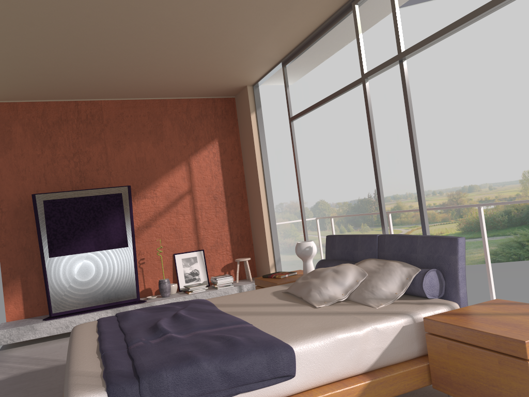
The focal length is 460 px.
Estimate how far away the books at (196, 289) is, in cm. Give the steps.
Edges: (188, 290), (206, 287)
Real size ≈ 26.6 cm
Apparent size = √((206 − 188)² + (290 − 287)²) = 18 px
Distance = focal length × real size / apparent size = 460 × 26.6 / 18 = 679.8 cm
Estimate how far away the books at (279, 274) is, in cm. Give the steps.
Edges: (263, 275), (295, 274)
Real size ≈ 34.2 cm
Apparent size = √((295 − 263)² + (275 − 274)²) = 32 px
Distance = focal length × real size / apparent size = 460 × 34.2 / 32 = 491.6 cm
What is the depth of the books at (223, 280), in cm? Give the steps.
Edges: (210, 281), (233, 279)
Real size ≈ 32.7 cm
Apparent size = √((233 − 210)² + (281 − 279)²) = 23 px
Distance = focal length × real size / apparent size = 460 × 32.7 / 23 = 654.0 cm
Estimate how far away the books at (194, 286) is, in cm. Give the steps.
Edges: (184, 287), (207, 284)
Real size ≈ 33.3 cm
Apparent size = √((207 − 184)² + (287 − 284)²) = 23 px
Distance = focal length × real size / apparent size = 460 × 33.3 / 23 = 666.0 cm
